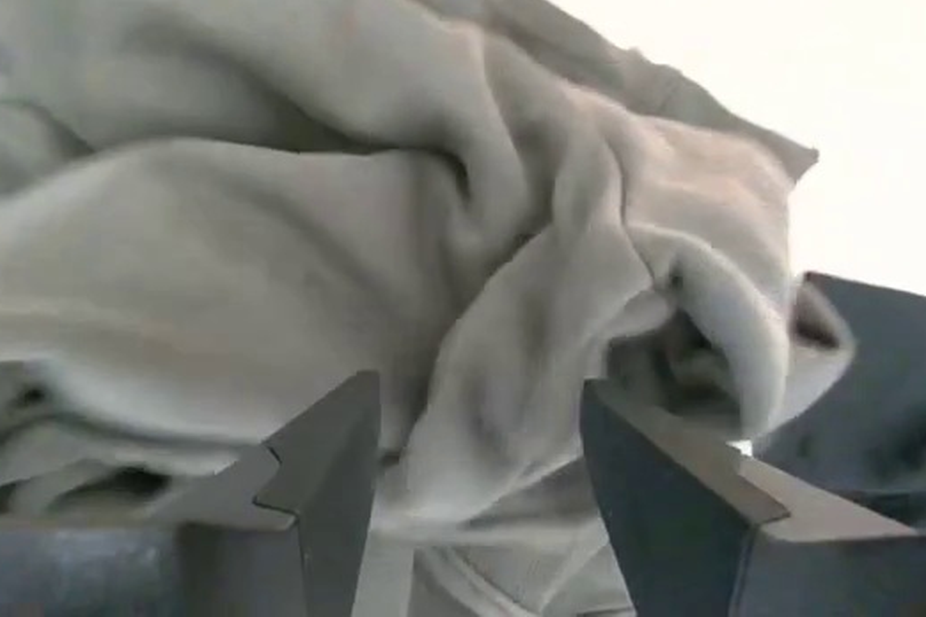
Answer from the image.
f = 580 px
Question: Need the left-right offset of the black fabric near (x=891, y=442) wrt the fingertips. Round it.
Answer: 19 cm right

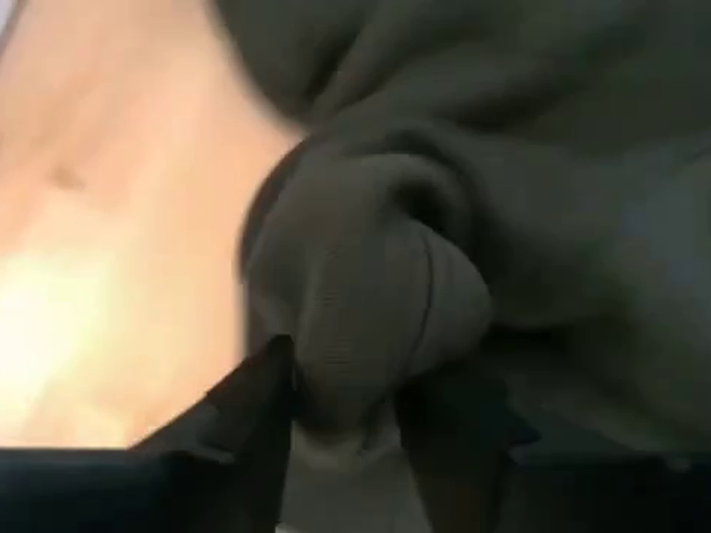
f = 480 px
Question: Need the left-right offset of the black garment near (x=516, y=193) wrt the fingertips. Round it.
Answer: 5 cm right

